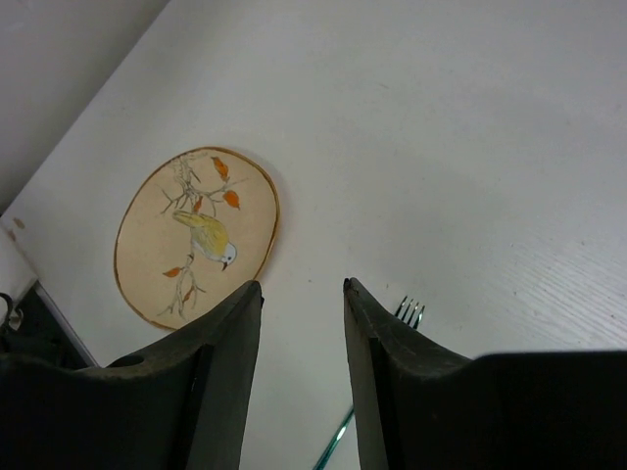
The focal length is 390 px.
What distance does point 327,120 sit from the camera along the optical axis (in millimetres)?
411

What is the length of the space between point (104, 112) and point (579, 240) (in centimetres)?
59.5

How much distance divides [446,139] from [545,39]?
0.411 feet

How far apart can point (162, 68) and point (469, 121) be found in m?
0.419

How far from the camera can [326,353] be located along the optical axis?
1.111 ft

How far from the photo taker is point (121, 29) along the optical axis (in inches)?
22.70

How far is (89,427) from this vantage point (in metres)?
0.044

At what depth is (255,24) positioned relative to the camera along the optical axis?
1.627 ft

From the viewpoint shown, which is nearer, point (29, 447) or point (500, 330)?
point (29, 447)

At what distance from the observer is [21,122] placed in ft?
1.788

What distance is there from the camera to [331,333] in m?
0.343

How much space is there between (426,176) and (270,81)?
0.225 meters

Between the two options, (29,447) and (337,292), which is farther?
(337,292)

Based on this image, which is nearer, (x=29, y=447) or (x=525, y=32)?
(x=29, y=447)

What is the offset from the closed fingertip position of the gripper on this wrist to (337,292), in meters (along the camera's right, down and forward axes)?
(0.025, 0.030, 0.203)

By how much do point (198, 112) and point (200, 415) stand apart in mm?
471

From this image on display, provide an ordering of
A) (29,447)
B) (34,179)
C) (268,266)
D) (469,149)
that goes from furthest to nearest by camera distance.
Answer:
(34,179) > (268,266) > (469,149) > (29,447)

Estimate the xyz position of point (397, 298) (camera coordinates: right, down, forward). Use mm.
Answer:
(70, 52, 332)

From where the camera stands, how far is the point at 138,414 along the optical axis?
0.167 ft

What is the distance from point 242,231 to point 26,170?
0.419m

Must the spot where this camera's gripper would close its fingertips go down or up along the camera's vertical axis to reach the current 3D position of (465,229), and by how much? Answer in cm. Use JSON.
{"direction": "up", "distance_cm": 2.6}

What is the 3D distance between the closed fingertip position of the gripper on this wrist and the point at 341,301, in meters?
0.205

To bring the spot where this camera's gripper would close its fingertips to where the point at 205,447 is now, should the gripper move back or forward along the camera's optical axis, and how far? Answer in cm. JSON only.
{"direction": "back", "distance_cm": 7.4}

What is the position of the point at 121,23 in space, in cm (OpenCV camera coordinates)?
(-28.9, -32.0, 57.2)

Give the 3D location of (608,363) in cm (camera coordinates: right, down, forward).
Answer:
(2.6, 1.1, 3.3)

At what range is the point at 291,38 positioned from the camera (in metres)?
0.466

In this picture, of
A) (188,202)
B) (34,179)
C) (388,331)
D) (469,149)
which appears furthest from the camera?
(34,179)
